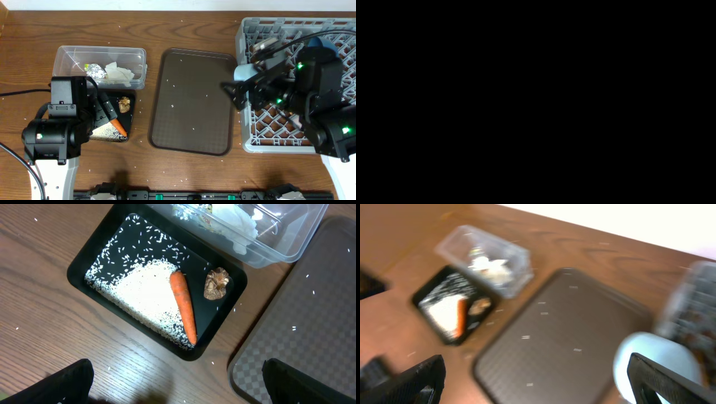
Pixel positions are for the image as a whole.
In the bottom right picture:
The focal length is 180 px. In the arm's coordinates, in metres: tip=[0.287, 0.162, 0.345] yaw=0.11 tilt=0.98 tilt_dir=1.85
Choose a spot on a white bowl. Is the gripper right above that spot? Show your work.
White bowl: at (663, 350)
Spot straight below the gripper: (574, 399)
Offset right in the picture ≈ 0.137 m
Offset up in the picture ≈ 0.054 m
Picture right, in the arm's axes = (cos(yaw), sin(yaw)) = (cos(0.11), sin(0.11)) = (0.994, 0.110)
Picture up, in the arm's axes = (-sin(yaw), cos(yaw)) = (-0.110, 0.994)
Move = offset right × picture right + offset up × picture up = 0.137 × (0.994, 0.110) + 0.054 × (-0.110, 0.994) = (0.130, 0.069) m
Goal = tip + move = (0.287, 0.162) + (0.130, 0.069) = (0.417, 0.231) m
Length of the move = √(0.130² + 0.069²) = 0.147 m
Lined up (within 0.02 m)? 0.147 ≥ 0.02, so no
